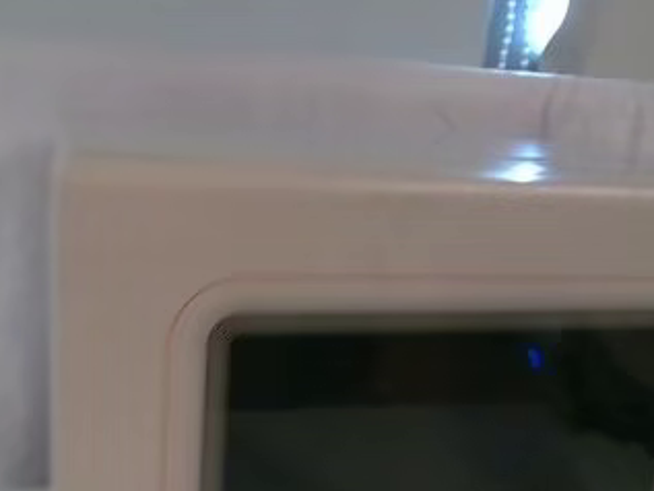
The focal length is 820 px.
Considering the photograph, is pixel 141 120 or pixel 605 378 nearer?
pixel 605 378

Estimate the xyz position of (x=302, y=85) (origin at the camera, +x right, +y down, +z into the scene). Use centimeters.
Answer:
(-1.9, -11.8, 62.2)

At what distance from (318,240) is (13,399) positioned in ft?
1.321

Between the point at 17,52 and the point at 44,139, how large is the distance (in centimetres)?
6.1

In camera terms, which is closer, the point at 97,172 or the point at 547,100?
the point at 97,172

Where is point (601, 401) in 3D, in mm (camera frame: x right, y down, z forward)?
(121, 69, 361)

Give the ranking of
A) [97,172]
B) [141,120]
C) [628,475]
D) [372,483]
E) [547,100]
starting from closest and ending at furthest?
[97,172], [372,483], [628,475], [141,120], [547,100]

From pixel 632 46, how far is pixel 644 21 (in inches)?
1.16

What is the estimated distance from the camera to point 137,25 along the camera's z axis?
827mm

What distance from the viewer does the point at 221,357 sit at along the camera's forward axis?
0.293 metres

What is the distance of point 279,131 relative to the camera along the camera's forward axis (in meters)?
0.618

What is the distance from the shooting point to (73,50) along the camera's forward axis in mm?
580

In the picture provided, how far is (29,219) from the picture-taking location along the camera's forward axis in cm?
57.8

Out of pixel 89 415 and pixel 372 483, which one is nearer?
pixel 89 415

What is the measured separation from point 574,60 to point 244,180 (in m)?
0.755

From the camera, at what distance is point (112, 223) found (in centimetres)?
26.7

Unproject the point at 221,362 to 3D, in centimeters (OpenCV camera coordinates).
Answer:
(-3.8, 4.2, 29.4)

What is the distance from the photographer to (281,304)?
0.962ft

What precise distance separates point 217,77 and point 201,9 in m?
0.270

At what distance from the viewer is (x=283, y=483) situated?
1.039ft

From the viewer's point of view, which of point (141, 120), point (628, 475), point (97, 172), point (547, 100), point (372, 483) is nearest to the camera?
point (97, 172)

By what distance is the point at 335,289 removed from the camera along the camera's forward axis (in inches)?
11.78
